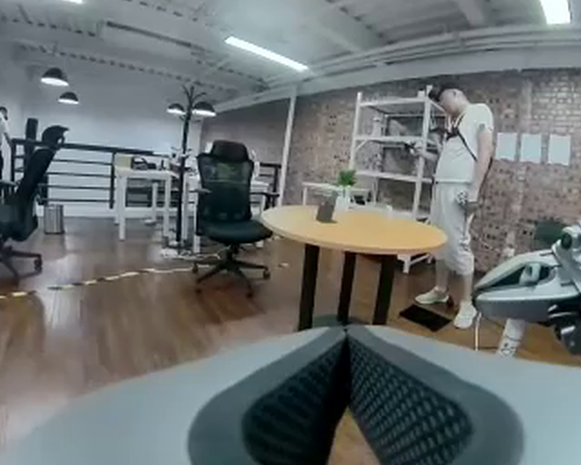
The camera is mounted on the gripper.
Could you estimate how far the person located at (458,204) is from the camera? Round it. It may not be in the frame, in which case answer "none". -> About 187cm.
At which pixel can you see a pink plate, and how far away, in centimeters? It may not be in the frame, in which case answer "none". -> none
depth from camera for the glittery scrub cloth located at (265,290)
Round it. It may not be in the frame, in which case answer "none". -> none
